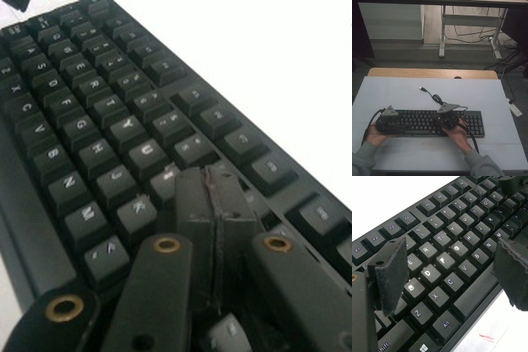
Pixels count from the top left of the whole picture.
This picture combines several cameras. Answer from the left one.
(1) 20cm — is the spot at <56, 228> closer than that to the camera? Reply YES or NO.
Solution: YES
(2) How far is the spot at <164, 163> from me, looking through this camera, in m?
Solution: Roughly 0.144m.
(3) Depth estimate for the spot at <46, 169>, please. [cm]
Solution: 14.4cm or so.
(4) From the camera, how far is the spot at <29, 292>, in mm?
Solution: Somewhere near 118mm.
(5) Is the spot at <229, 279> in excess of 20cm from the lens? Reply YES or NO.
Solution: NO
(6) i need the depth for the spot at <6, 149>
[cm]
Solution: 15.3cm or so.
